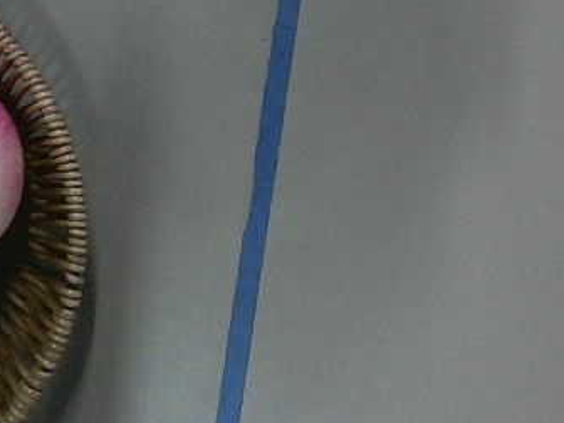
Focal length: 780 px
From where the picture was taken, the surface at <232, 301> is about 34 cm away.
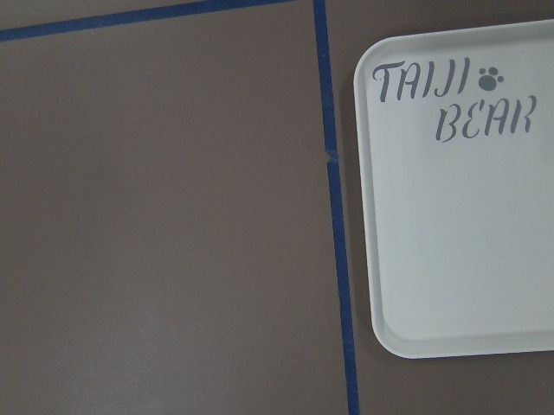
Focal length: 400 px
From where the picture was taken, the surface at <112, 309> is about 37 cm away.
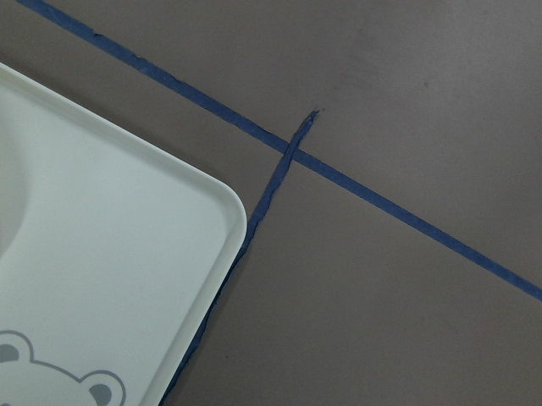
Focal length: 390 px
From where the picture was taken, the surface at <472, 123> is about 35 cm away.
